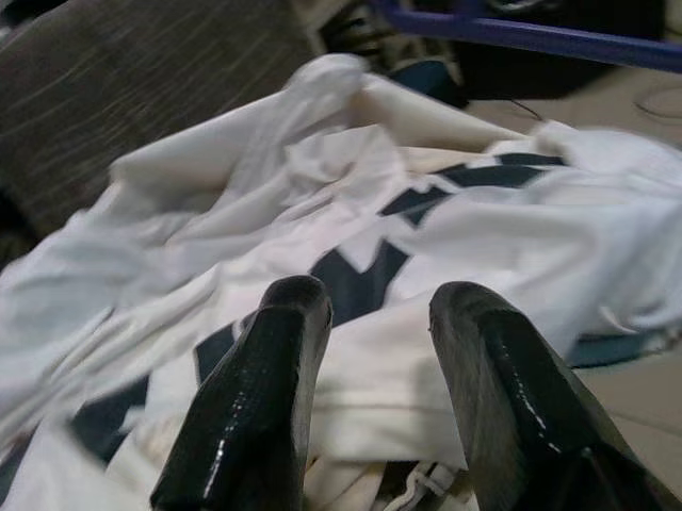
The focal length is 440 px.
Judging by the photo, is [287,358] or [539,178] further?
[539,178]

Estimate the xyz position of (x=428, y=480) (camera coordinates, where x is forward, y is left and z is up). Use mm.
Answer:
(156, -31, -82)

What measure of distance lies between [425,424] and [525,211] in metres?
0.081

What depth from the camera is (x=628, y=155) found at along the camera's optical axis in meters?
0.181

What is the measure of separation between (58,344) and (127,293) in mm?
53

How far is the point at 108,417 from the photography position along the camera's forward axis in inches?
9.04

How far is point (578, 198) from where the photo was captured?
0.151 metres

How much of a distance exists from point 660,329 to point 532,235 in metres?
0.059

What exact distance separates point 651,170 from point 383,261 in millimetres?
113

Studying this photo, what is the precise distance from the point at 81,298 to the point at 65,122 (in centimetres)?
28.1

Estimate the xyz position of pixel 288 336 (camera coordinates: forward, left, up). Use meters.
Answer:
(0.072, 0.009, -0.014)

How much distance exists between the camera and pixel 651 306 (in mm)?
136

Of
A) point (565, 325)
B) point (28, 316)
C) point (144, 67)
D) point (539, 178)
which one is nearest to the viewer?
point (565, 325)

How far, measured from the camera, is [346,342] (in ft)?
0.554

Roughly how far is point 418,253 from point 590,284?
0.215ft

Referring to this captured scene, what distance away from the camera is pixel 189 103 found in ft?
1.594

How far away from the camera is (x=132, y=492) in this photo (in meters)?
0.158

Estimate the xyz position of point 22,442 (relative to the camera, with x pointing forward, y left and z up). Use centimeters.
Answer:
(21.5, 15.9, -9.4)

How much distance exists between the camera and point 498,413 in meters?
0.067

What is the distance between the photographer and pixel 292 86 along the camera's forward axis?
1.031ft

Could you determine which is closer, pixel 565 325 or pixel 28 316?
pixel 565 325

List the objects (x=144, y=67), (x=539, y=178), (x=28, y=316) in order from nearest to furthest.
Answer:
(x=539, y=178)
(x=28, y=316)
(x=144, y=67)

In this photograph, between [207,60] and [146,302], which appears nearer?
[146,302]
